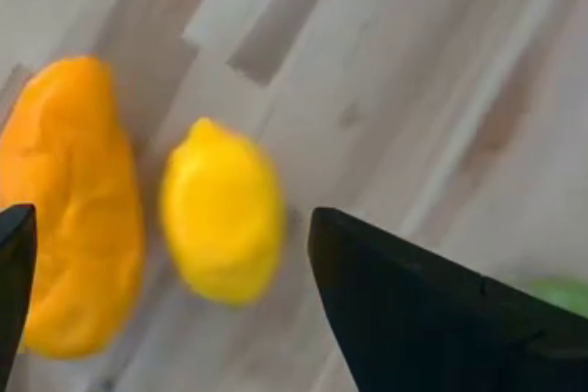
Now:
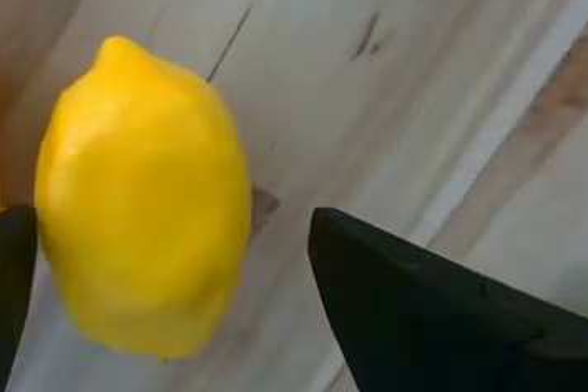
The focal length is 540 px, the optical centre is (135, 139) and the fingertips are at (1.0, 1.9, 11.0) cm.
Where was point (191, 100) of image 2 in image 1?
[247, 154]
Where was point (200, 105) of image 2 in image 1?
[255, 151]
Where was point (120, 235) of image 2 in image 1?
[208, 225]
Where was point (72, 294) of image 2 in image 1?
[183, 258]
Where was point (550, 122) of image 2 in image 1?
[476, 161]
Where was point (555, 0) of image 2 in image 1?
[468, 89]
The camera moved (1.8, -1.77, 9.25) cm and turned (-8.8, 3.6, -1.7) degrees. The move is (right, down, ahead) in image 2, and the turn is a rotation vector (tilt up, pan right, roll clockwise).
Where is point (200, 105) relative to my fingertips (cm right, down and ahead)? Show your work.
Match in image 1: (255, 151)
Lens distortion: small
With the camera's turn undone = (255, 151) rotated by (8.8, -3.6, 1.7) degrees = (221, 71)
Parallax in y = 71 − 105 = -34 px
Pixels from centre = 71 − 139 = -68 px
Depth = (focal length × move down − pixels from centre × move ahead) / parallax = (540 × (-1.77) − (-68) × 9.25) / (-34) = (-955.8 − (-629)) / (-34) = -326.8 / (-34) = 9.6 cm
Right of the camera = (x − centre x) × depth / focal length = (200 − 135) × 9.6 / 540 = 1.2 cm
Down from the camera = (y − centre y) × depth / focal length = (105 − 139) × 9.6 / 540 = -0.6 cm
From the fingertips = (right, down, depth) − fingertips = (1.2, -0.6, 9.6) − (1.0, 1.9, 11.0) = (0.2, -2.5, -1.4) cm
Between the fingers? no
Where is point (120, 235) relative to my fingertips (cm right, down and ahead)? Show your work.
Match in image 1: (208, 225)
Lens distortion: small
With the camera's turn undone = (208, 225) rotated by (8.8, -3.6, 1.7) degrees = (172, 143)
Parallax in y = 143 − 235 = -92 px
Pixels from centre = 143 − 139 = 4 px
Depth = (focal length × move down − pixels from centre × move ahead) / parallax = (540 × (-1.77) − 4 × 9.25) / (-92) = (-955.8 − 37) / (-92) = -992.8 / (-92) = 10.8 cm
Right of the camera = (x − centre x) × depth / focal length = (120 − 135) × 10.8 / 540 = -0.3 cm
Down from the camera = (y − centre y) × depth / focal length = (235 − 139) × 10.8 / 540 = 1.9 cm
From the fingertips = (right, down, depth) − fingertips = (-0.3, 1.9, 10.8) − (1.0, 1.9, 11.0) = (-1.3, 0.0, -0.2) cm
Between the fingers? yes
